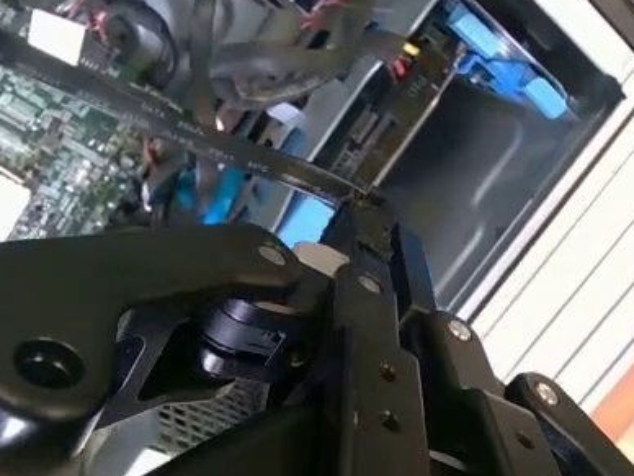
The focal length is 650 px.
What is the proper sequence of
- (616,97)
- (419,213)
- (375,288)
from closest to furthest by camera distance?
(375,288) → (616,97) → (419,213)

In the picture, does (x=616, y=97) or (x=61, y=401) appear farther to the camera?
(x=616, y=97)

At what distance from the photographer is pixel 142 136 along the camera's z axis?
0.314 metres

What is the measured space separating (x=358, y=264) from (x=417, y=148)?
18.0 cm

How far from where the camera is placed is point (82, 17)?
11.31 inches

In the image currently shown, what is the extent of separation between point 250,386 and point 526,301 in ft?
1.178

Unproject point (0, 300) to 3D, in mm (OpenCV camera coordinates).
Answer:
(-36, 7, 74)

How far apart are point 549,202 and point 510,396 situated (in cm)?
11.5

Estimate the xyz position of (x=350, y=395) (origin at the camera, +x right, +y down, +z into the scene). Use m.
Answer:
(0.004, 0.021, 0.084)

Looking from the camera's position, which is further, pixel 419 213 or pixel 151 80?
pixel 151 80

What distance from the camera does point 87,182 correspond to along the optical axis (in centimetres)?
31.6

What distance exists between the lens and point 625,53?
0.196 meters

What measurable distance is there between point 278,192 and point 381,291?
0.322 ft

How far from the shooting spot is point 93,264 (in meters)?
0.088

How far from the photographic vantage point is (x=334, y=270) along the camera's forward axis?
0.418 ft

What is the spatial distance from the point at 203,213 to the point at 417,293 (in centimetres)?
12.6

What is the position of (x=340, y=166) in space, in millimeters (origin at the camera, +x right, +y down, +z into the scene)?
(8, -22, 205)

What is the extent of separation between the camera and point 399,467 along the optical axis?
75 mm

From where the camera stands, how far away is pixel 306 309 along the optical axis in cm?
11.5

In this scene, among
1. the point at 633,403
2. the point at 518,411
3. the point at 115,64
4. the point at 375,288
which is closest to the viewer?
the point at 518,411

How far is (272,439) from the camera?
0.081 m

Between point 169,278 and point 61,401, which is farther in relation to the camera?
point 169,278
